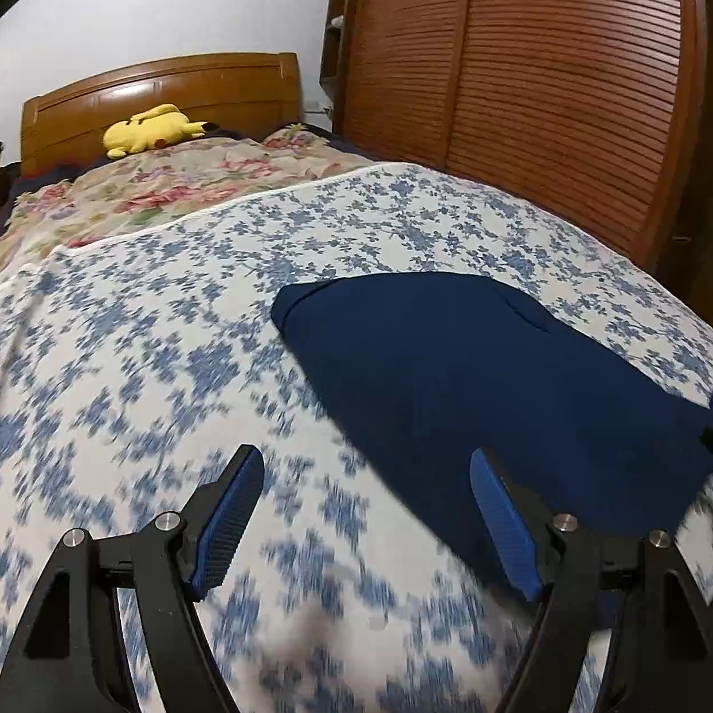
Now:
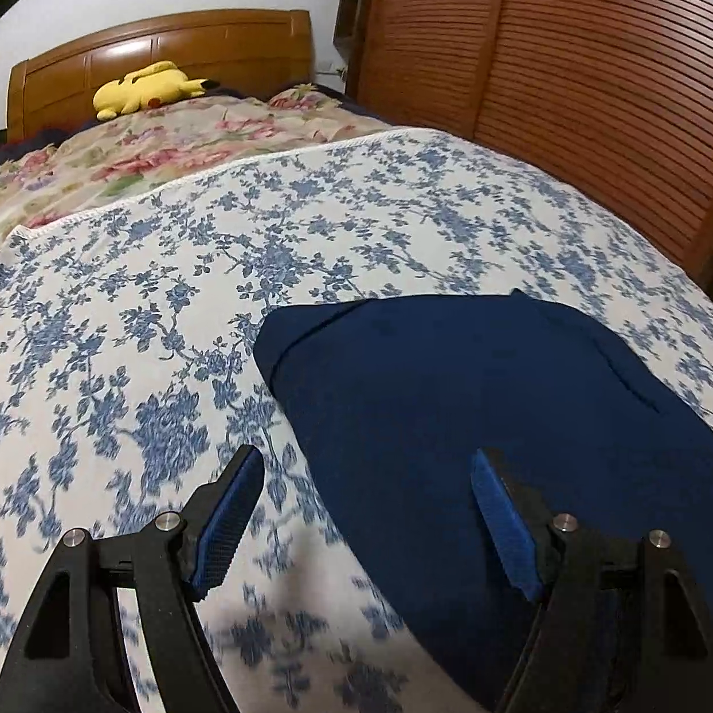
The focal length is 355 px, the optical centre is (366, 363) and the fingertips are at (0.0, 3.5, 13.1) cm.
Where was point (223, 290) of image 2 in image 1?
[244, 287]
